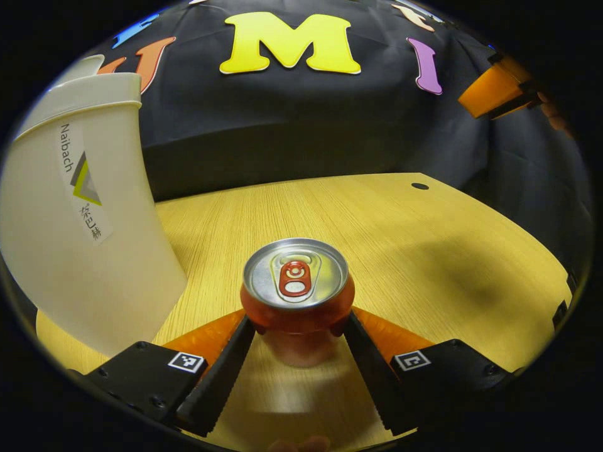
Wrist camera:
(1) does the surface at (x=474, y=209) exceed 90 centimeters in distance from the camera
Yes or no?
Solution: No
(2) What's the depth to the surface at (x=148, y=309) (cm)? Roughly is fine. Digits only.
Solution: 14
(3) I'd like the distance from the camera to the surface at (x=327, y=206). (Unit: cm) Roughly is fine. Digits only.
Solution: 38
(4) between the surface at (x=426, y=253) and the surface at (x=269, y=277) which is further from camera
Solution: surface at (x=426, y=253)
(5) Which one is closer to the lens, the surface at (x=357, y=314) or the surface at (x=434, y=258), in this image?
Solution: surface at (x=357, y=314)
